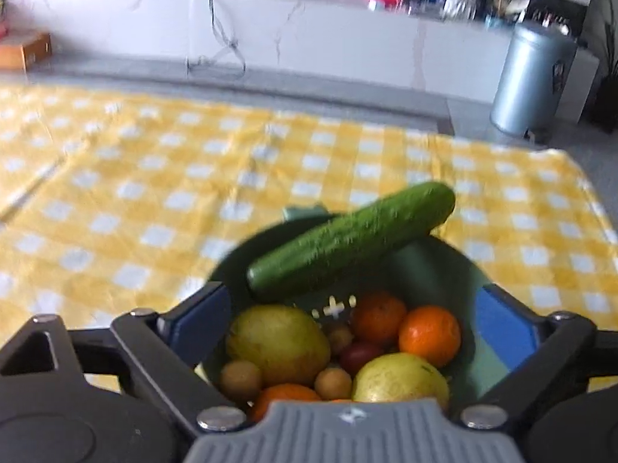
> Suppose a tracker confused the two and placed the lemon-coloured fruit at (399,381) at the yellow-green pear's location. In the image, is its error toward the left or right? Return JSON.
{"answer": "left"}
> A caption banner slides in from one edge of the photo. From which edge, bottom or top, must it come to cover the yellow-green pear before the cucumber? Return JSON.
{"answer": "bottom"}
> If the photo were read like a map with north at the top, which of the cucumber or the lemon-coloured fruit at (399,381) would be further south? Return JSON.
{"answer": "the lemon-coloured fruit"}
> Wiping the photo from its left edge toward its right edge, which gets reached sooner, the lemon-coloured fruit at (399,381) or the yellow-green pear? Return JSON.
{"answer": "the yellow-green pear"}
